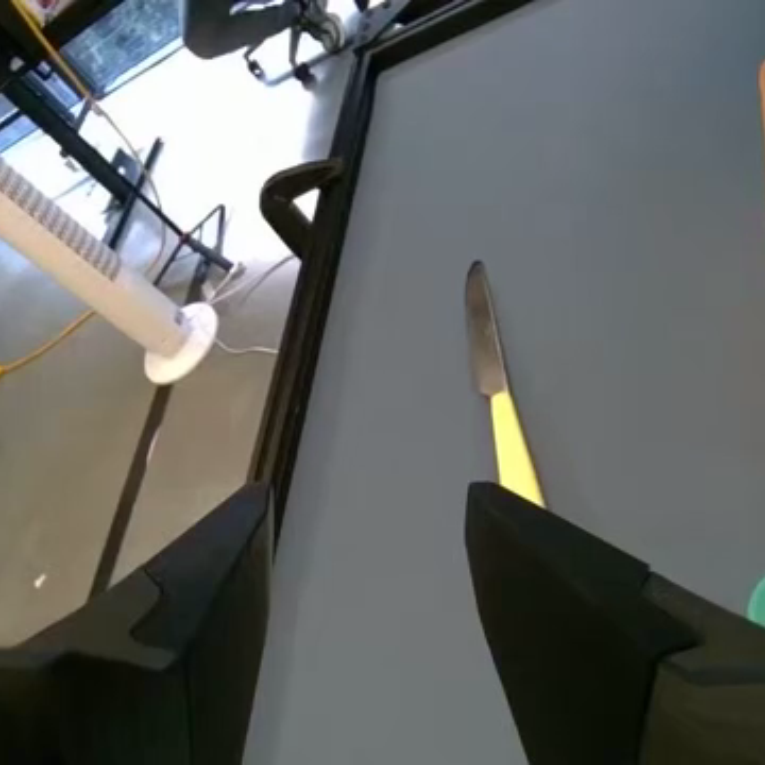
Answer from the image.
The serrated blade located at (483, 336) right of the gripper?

Yes.

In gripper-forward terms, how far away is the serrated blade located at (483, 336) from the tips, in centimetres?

Around 27.8 centimetres.

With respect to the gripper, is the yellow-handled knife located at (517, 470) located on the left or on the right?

Right.

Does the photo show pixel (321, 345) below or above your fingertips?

Above.

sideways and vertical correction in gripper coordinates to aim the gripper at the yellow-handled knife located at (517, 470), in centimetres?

Right 9.0 centimetres / down 9.2 centimetres.

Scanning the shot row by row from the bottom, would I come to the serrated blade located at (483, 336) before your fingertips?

No.

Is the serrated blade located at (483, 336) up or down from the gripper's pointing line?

Down.

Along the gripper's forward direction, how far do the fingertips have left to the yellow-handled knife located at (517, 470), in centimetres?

Around 19.8 centimetres.

